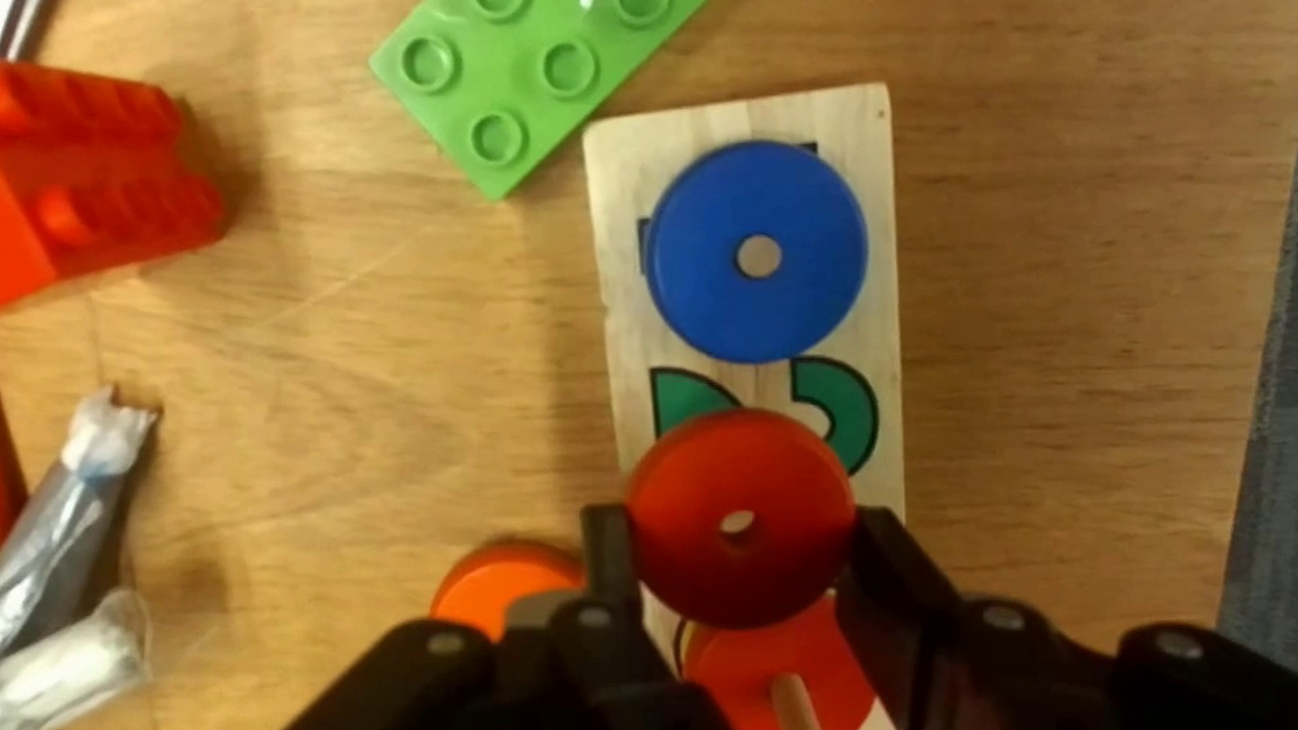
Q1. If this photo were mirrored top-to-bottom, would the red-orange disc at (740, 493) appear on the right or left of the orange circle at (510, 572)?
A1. right

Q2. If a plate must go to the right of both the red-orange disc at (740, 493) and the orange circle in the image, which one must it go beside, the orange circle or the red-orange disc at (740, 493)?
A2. the red-orange disc

